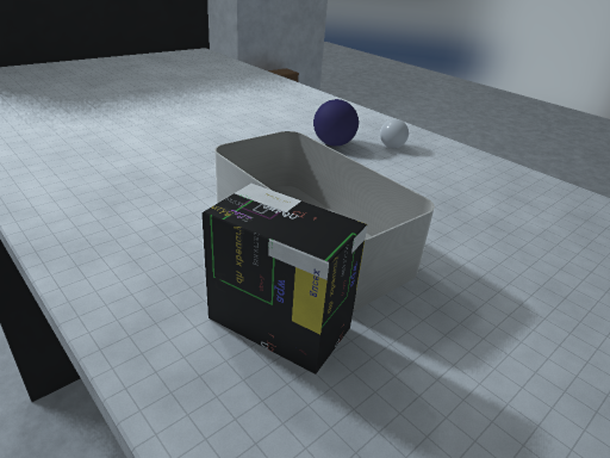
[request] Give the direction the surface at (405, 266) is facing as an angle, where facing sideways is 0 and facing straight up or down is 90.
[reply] 0 degrees
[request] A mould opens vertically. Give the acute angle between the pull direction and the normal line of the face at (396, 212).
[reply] 90 degrees
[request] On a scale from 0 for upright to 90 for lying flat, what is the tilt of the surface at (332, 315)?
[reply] 0 degrees
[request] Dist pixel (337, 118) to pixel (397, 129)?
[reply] 0.092 metres
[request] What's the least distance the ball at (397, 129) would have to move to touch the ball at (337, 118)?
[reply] 0.035 metres
